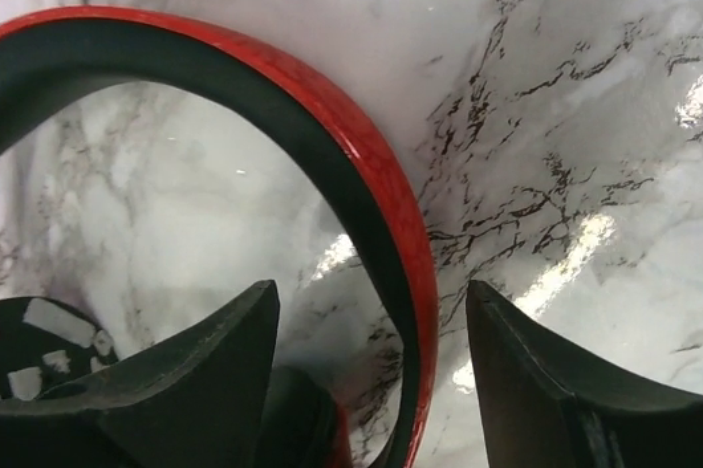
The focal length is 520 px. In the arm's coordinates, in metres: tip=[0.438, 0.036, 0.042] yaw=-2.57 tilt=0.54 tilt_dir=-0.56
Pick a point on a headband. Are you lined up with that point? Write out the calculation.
Headband: pixel (409, 239)
Going straight down, the gripper lands at: (392, 259)
Gap right in the picture ≈ 0.014 m
Gap up in the picture ≈ 0.023 m
Picture right, in the arm's axes = (cos(yaw), sin(yaw)) = (cos(-2.57), sin(-2.57)) = (-0.841, -0.541)
Picture up, in the arm's axes = (-sin(yaw), cos(yaw)) = (0.541, -0.841)
Move = gap right · picture right + gap up · picture up = 0.014 · (-0.841, -0.541) + 0.023 · (0.541, -0.841) = (0.001, -0.027) m
New position = tip + move = (0.438, 0.036) + (0.001, -0.027) = (0.439, 0.009) m
Distance to move = √(0.001² + (-0.027)²) = 0.027 m
Lined up (within 0.02 m)? 0.027 ≥ 0.02, so no
